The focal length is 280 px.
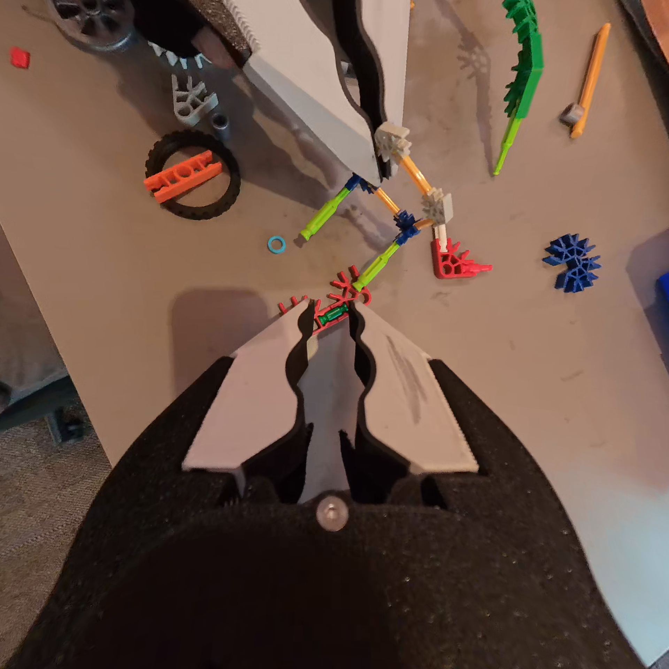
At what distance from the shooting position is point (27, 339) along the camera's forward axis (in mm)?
217

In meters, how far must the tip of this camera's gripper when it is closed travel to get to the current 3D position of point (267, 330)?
0.052

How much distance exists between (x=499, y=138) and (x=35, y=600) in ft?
4.312

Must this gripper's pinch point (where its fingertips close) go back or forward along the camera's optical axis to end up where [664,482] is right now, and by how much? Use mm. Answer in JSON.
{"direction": "forward", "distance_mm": 39}

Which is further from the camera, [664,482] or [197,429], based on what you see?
[664,482]

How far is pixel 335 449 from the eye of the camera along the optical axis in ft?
0.512

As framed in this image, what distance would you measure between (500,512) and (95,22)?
0.260 metres

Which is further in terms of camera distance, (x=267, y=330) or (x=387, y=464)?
(x=267, y=330)

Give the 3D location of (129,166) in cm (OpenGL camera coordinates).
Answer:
(-10.6, 8.6, -14.5)

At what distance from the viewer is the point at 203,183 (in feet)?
0.494

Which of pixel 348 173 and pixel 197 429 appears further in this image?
pixel 348 173

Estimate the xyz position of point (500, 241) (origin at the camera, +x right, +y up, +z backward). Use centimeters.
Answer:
(10.6, 6.0, -18.0)

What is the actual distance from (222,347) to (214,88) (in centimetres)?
14.2

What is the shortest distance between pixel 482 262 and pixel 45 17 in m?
0.266

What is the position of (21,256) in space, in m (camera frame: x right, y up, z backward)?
(-0.150, 0.037, -0.134)

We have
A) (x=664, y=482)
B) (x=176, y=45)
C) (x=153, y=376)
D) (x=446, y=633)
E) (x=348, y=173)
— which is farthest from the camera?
(x=664, y=482)

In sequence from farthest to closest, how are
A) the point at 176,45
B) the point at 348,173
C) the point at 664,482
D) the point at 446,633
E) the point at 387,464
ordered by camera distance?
1. the point at 664,482
2. the point at 348,173
3. the point at 176,45
4. the point at 387,464
5. the point at 446,633

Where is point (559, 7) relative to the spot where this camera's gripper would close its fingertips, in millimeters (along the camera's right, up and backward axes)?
(156, 213, -43)

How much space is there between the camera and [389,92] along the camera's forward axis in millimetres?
102

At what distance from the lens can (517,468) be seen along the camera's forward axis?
63 millimetres

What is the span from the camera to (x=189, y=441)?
0.223 ft

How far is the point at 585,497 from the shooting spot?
0.593ft

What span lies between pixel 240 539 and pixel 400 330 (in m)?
0.135

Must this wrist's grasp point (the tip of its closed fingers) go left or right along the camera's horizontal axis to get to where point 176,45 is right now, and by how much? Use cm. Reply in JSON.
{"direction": "left", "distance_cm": 5.6}

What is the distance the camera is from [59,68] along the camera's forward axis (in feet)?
0.462

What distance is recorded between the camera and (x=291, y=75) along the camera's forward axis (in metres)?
0.087

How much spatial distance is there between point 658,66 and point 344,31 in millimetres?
278
